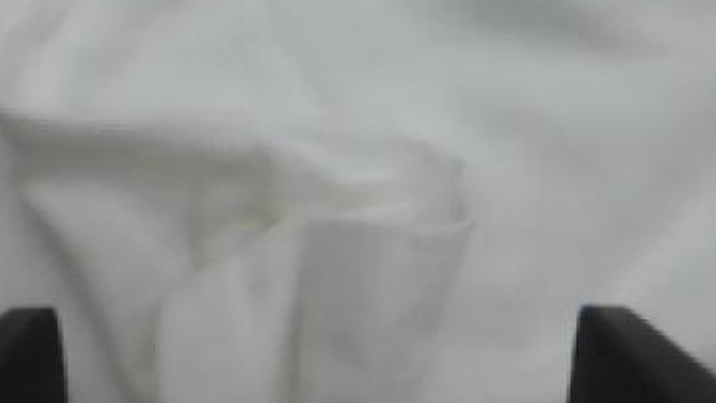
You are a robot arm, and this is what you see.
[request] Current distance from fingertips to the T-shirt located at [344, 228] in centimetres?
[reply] Around 7.4 centimeters.
